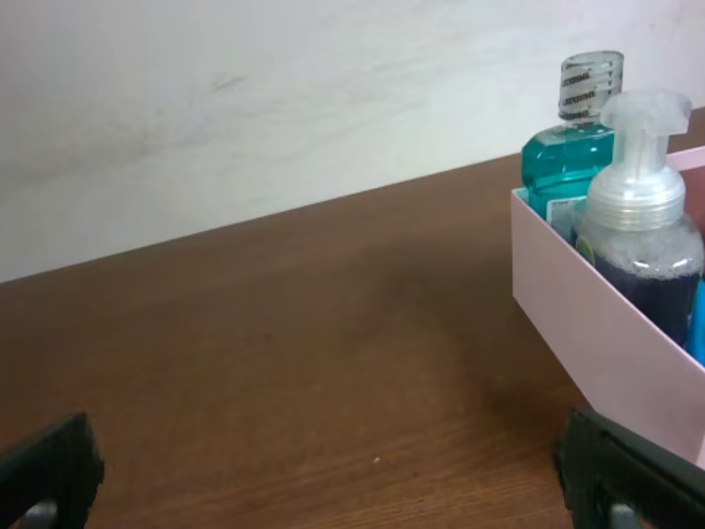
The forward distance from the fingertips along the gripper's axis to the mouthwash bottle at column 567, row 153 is 9 in.
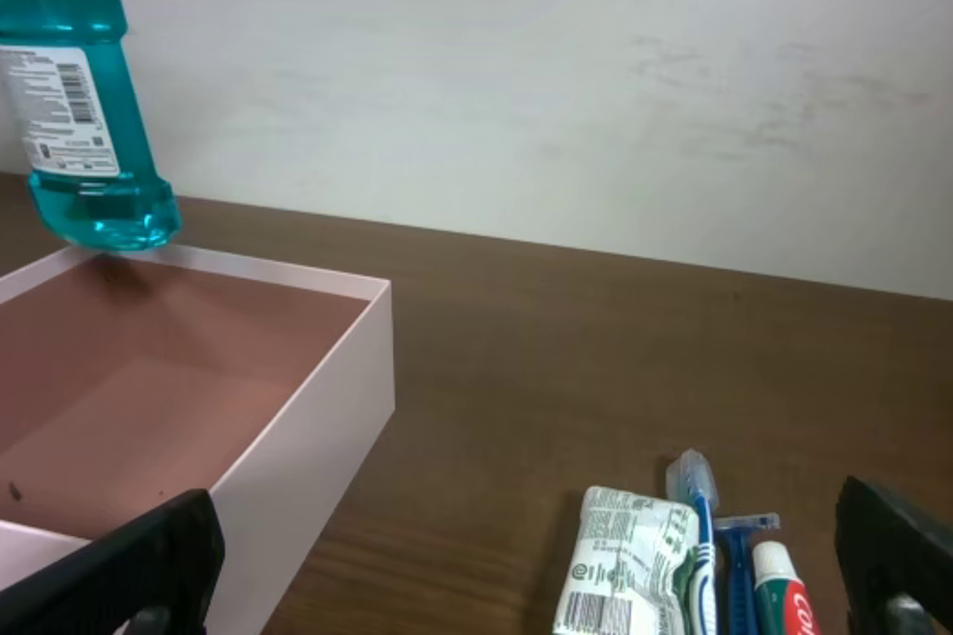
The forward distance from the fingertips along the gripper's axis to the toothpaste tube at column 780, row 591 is 4 in.
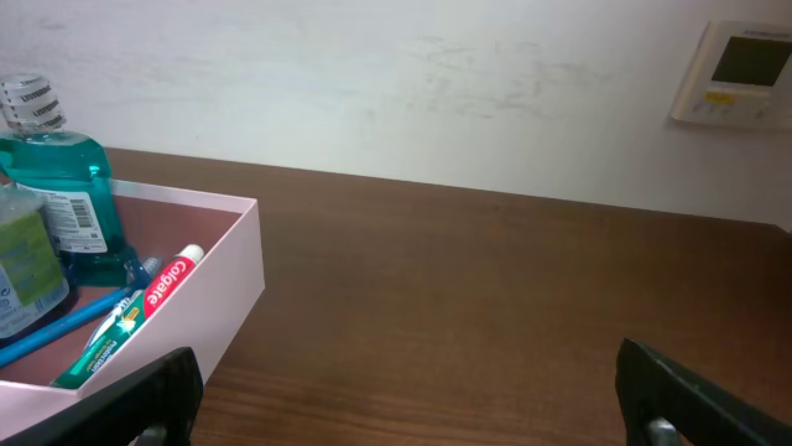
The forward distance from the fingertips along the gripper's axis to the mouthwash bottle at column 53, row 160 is 8 in.
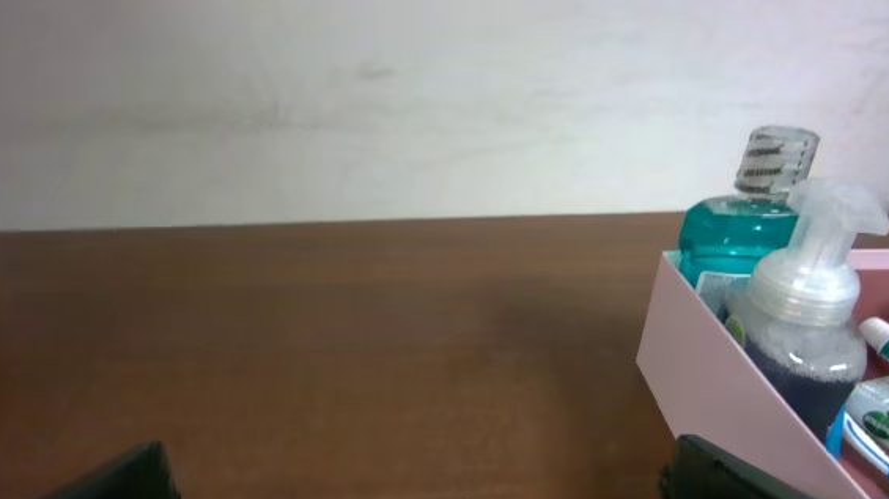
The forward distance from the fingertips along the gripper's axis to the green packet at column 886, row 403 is 7 in.
